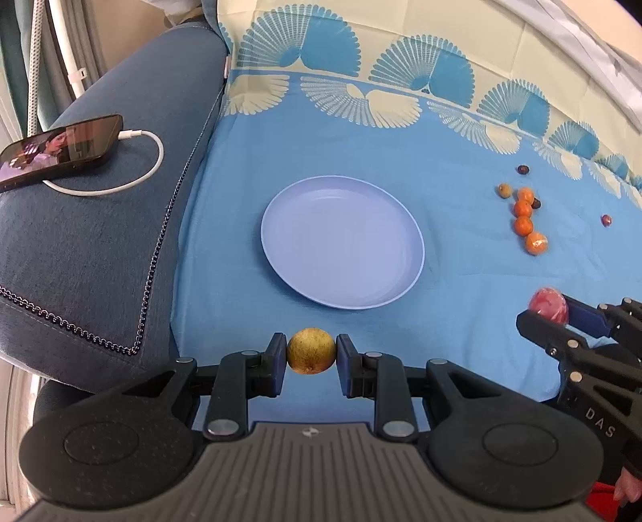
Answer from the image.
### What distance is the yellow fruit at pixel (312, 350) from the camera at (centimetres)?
13.1 cm

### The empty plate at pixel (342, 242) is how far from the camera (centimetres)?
37.0 cm

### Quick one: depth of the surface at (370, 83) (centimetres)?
58.0 cm

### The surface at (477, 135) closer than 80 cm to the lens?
yes

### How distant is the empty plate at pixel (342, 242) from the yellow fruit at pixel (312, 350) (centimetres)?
25.2 cm

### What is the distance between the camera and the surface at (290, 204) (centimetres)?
38.3 cm

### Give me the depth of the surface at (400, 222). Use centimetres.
38.4 cm

